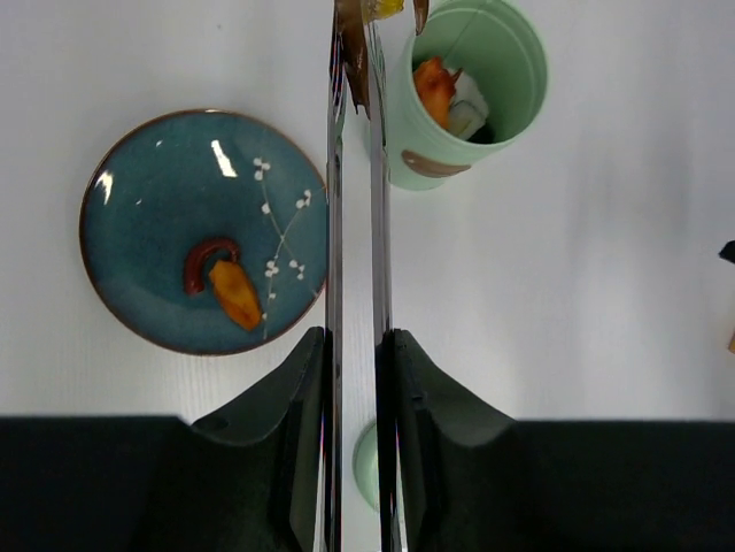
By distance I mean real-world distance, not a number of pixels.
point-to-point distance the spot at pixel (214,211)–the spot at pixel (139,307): 10.6cm
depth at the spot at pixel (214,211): 40.7cm
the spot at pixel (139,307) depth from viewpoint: 38.3cm
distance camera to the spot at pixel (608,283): 49.2cm
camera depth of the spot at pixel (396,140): 35.7cm
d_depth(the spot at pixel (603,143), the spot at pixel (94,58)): 9.5cm
